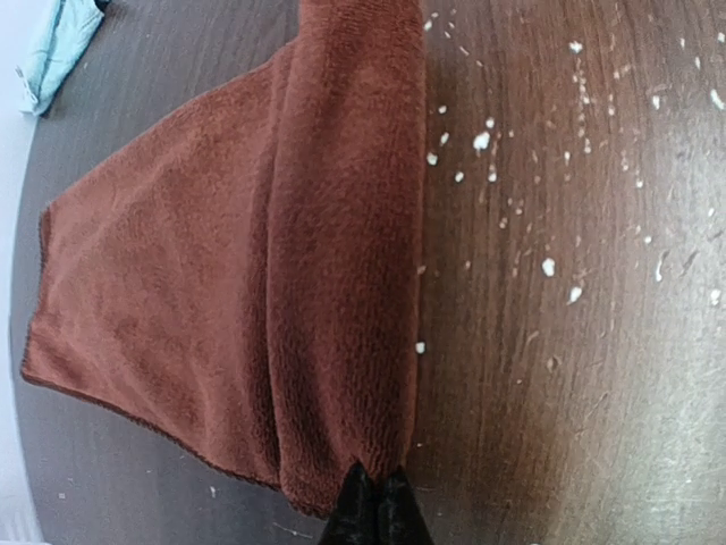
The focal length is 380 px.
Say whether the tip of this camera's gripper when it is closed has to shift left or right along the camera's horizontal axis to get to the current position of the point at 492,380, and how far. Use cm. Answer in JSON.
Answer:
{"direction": "right", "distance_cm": 3.1}

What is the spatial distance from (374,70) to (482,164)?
42 millimetres

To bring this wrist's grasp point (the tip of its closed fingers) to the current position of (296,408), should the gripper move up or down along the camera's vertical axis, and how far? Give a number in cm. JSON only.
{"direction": "up", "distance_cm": 1.9}

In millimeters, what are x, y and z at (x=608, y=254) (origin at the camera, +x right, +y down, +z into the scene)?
(61, -8, 86)

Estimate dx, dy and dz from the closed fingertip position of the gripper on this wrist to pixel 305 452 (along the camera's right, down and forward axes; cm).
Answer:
(-2.0, -0.6, 0.5)

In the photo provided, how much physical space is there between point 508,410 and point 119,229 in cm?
17.9

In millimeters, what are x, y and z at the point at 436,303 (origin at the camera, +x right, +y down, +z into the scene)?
(17, 5, 105)

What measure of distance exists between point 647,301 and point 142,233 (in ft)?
0.61

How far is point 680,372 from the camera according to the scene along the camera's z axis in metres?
0.07

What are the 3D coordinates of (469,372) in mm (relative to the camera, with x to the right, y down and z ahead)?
(26, 24, 100)

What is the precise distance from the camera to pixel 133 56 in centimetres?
20.1

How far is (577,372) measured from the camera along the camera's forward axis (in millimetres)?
88

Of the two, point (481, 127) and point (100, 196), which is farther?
point (100, 196)

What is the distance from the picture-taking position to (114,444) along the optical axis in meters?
0.18

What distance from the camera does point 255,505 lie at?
13.1 centimetres

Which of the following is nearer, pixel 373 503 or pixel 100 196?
pixel 373 503

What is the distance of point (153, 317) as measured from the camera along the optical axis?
14.5cm

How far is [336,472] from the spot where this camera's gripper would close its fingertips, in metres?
0.01

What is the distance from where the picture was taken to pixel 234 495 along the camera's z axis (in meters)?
0.14

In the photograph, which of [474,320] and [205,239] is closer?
[474,320]

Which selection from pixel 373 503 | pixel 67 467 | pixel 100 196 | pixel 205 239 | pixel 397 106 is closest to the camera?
pixel 373 503

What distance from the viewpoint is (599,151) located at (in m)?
0.09

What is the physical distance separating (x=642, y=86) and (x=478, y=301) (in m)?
0.08

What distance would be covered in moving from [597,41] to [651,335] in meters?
0.09

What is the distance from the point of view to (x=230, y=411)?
0.12 meters

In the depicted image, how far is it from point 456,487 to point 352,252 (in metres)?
0.07

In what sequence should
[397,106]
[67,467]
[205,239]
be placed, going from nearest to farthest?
[397,106]
[205,239]
[67,467]
